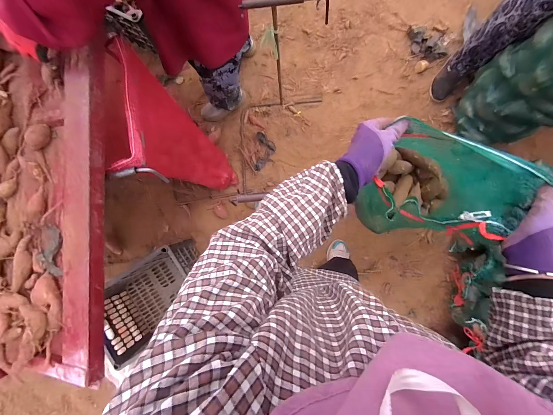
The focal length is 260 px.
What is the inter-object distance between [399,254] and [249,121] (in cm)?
103.7

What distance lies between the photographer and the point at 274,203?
0.35 m

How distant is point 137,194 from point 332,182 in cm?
130.4

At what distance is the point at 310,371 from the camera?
201mm

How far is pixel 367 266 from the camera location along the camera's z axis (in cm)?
132.4

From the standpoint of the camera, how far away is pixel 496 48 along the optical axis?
41.10 inches

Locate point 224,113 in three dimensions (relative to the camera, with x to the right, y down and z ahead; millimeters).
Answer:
(-275, -500, 1384)

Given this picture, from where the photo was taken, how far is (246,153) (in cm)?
136.8

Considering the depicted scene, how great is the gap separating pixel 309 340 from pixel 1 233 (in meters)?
0.90

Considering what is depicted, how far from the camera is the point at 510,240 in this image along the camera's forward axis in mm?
394

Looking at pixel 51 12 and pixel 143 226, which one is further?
pixel 143 226

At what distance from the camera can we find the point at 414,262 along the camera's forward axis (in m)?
1.31

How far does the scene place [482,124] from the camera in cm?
115.5

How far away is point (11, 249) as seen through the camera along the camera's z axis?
0.70 meters

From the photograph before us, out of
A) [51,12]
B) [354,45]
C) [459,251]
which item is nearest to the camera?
[51,12]

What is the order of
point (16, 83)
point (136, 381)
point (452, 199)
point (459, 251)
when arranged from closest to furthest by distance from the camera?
point (136, 381), point (16, 83), point (452, 199), point (459, 251)

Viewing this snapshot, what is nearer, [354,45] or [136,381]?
[136,381]

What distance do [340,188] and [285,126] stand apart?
3.596ft

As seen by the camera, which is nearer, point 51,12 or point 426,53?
point 51,12

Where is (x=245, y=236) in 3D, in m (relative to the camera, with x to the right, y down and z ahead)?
(-0.040, 0.038, 0.341)

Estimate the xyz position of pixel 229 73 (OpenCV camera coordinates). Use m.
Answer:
(-0.190, -0.540, 1.054)

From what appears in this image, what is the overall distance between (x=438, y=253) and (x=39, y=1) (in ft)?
5.26

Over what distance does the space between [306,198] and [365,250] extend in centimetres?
109.1
